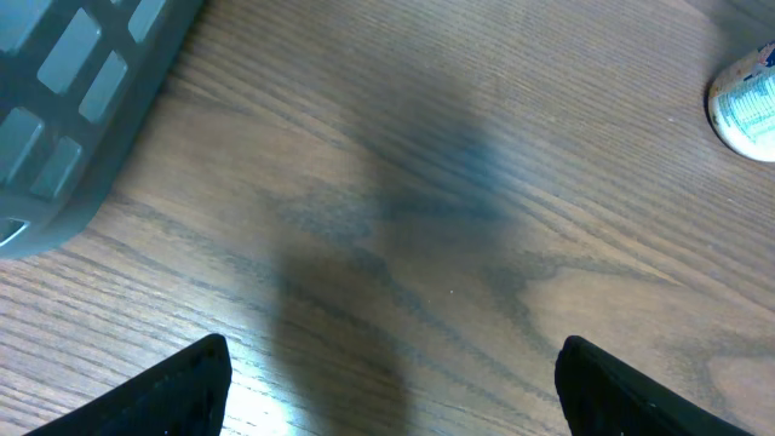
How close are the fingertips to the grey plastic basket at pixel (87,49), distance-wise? 141 millimetres
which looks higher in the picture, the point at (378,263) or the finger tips the point at (378,263)
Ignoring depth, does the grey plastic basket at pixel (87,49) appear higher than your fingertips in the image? yes
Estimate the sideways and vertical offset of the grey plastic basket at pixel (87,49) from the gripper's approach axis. left 101 millimetres, up 66 millimetres
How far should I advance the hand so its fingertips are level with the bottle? 162 millimetres
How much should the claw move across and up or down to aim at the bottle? right 202 millimetres, up 39 millimetres
